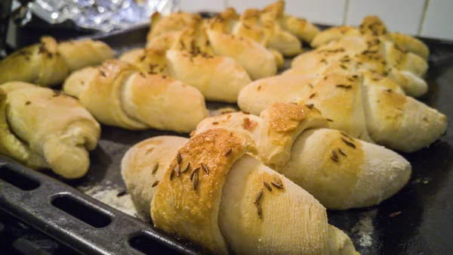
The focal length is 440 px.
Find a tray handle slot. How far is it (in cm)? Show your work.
Location: (81, 210)
Edge pixels: (53, 197), (109, 224)
Apparent span = √((109 - 53)² + (224 - 197)²) = 62 px
True span ≈ 3.2 cm
Depth = focal length × true span / apparent span = 440 × 3.2 / 62 = 22.7 cm
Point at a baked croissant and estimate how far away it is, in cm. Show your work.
Location: (319, 156)
Edge pixels: (208, 118), (399, 189)
Apparent span = √((399 - 208)² + (189 - 118)²) = 204 px
True span ≈ 11.0 cm
Depth = focal length × true span / apparent span = 440 × 11.0 / 204 = 23.7 cm
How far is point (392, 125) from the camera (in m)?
0.27
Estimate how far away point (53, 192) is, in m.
0.23
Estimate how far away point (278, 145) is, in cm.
23.2
